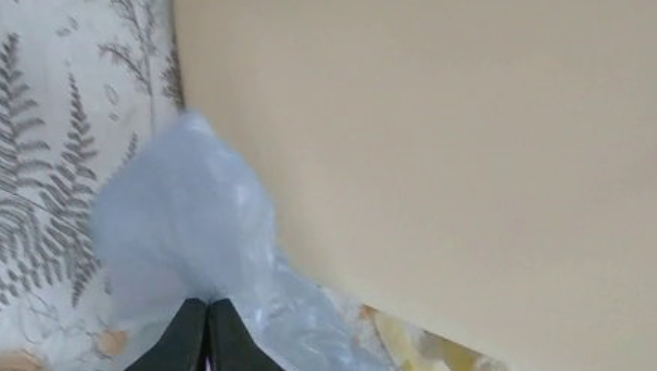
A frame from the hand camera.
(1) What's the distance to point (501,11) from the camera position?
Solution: About 194 millimeters
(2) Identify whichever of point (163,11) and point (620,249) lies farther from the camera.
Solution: Point (163,11)
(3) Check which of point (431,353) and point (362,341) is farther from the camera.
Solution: Point (431,353)
